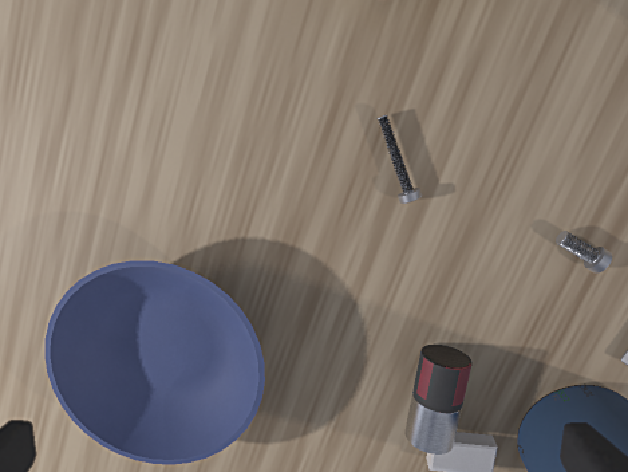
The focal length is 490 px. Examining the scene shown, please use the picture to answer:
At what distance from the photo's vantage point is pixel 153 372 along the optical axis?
277mm

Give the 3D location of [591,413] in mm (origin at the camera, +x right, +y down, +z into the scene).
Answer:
(135, 86, 239)

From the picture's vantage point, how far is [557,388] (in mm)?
268

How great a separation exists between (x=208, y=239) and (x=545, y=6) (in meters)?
0.197

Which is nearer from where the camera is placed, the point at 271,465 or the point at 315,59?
the point at 315,59

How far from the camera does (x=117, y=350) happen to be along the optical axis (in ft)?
0.900

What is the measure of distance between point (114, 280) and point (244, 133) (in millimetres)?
101

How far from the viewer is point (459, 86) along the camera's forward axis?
232mm

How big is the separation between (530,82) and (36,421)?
335 millimetres

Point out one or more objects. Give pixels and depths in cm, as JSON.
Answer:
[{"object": "bowl", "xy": [154, 362], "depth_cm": 27.5}, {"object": "block", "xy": [466, 456], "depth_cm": 26.9}, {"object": "battery", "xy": [437, 398], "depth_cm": 24.6}, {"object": "bolt", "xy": [585, 252], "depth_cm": 23.9}]

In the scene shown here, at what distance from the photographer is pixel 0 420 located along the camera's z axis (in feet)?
0.974

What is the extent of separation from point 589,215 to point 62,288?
11.15 inches

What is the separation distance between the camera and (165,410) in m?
0.277

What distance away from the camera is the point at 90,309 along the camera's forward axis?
0.842 feet

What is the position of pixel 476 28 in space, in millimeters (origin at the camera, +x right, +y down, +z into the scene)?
(75, -96, 226)

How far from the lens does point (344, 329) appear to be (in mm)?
267
